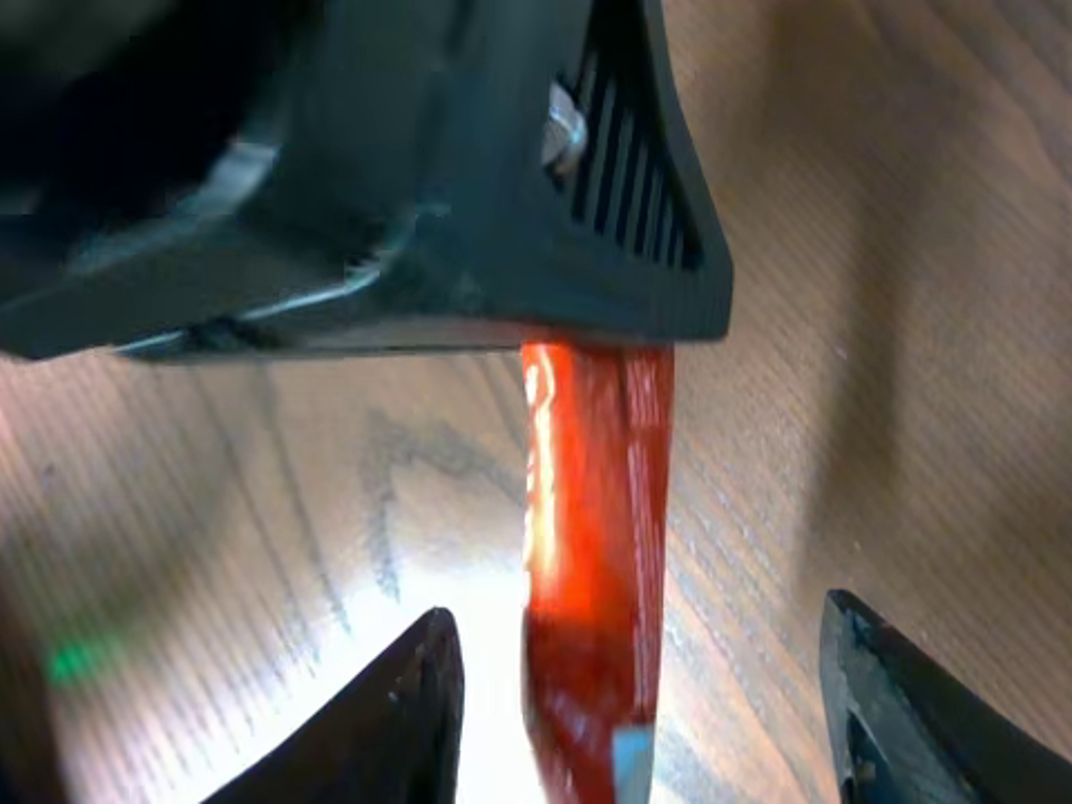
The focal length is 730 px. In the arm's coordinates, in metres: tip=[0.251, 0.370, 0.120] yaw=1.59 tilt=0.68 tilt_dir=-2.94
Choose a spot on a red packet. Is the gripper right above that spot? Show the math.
Red packet: pixel (597, 503)
Spot straight below the gripper: (623, 663)
Error right in the picture: about -0.003 m
Error up in the picture: about 0.021 m
Picture right, in the arm's axes = (cos(yaw), sin(yaw)) = (cos(1.59), sin(1.59)) = (-0.019, 1.000)
Picture up, in the arm's axes = (-sin(yaw), cos(yaw)) = (-1.000, -0.019)
Move = error right * picture right + error up * picture up = -0.003 * (-0.019, 1.000) + 0.021 * (-1.000, -0.019) = (-0.021, -0.003) m
Goal = tip + move = (0.251, 0.370) + (-0.021, -0.003) = (0.230, 0.367) m
Distance to move = sqrt((-0.021)^2 + (-0.003)^2) = 0.021 m
Lined up (within 0.02 m)? 0.021 >= 0.02, so no
